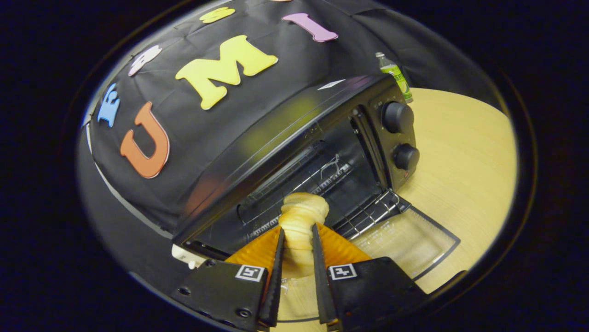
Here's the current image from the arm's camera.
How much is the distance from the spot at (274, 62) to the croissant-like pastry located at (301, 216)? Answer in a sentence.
Going straight from the spot at (274, 62) to the croissant-like pastry located at (301, 216) covers 60.3 cm.

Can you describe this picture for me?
A gripper with orange and black fingers holds a pale golden bread-like item in front of an open black appliance on a light wooden table, with colorful letters on a dark cloth behind it.

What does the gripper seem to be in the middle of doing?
It seems to be moving a bread-like item into or out of an open toaster oven.

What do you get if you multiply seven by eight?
Seven multiplied by eight is fifty-six.

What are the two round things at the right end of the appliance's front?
Black control knobs

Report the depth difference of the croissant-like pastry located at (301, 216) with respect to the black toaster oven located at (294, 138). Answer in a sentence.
The additional distance from the camera to the croissant-like pastry located at (301, 216), beyond the black toaster oven located at (294, 138), is 3.6 cm.

